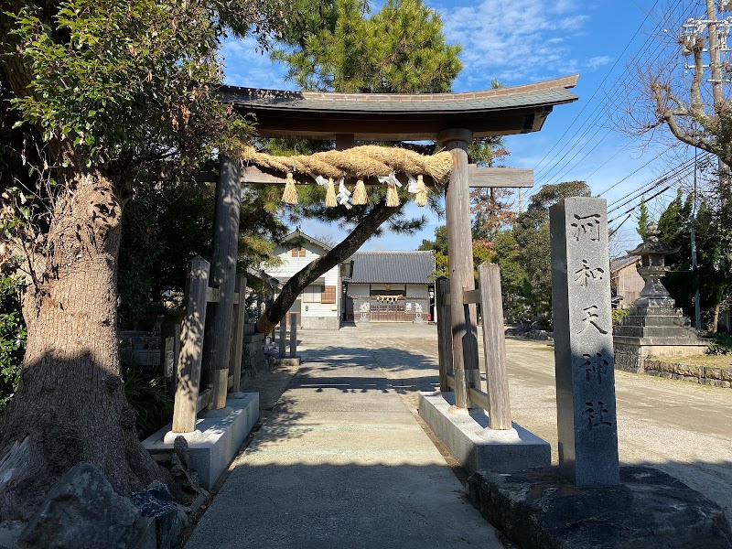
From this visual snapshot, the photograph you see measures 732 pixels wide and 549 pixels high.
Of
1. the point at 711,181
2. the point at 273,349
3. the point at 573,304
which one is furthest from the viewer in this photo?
the point at 273,349

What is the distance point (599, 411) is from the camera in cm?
322

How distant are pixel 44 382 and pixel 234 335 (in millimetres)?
2864

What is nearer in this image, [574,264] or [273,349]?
[574,264]

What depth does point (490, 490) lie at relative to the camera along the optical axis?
132 inches

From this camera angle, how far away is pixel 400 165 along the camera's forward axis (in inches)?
224

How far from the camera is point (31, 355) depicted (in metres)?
3.35

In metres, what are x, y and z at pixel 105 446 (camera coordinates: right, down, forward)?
(-1.74, 1.15, 3.27)

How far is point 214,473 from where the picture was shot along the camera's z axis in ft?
13.2

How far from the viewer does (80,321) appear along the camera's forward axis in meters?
3.43

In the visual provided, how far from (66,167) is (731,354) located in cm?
1403

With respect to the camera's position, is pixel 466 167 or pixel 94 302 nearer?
pixel 94 302

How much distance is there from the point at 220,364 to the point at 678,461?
15.7 feet

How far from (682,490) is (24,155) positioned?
5.27 m

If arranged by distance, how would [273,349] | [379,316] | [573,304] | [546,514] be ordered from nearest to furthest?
[546,514] → [573,304] → [273,349] → [379,316]

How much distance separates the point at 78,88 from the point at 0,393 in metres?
2.79

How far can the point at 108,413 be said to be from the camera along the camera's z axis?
11.2 ft

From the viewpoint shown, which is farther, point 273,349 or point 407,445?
point 273,349

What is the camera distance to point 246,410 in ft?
18.4

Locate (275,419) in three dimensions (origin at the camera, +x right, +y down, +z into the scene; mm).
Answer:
(-1208, 1944, 6574)

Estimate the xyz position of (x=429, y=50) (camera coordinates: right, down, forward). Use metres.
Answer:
(1.16, -4.07, 8.93)

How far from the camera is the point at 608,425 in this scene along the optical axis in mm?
3207

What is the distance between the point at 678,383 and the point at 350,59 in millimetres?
9452
